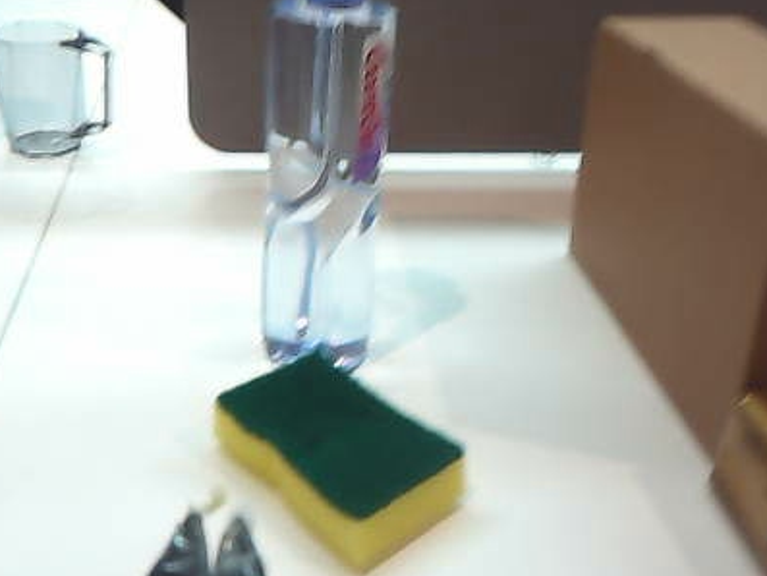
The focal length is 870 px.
Input: Seen in the photo, is the bottle positioned left or right of the brown cardboard box @ x=738, y=196?
Output: Left.
Input: To reach the sponge, which way would the brown cardboard box @ x=738, y=196 need to slide across the image, right or left?
Output: Left.
Input: When the brown cardboard box @ x=738, y=196 is moved to the sponge, is the motion up or down in the image?
Output: Down.
Input: Compared with 2.9 cm, is the sponge wider? (yes/no)
Output: Yes.
Input: is the sponge down or up from the bottle in the frame
Output: Down.
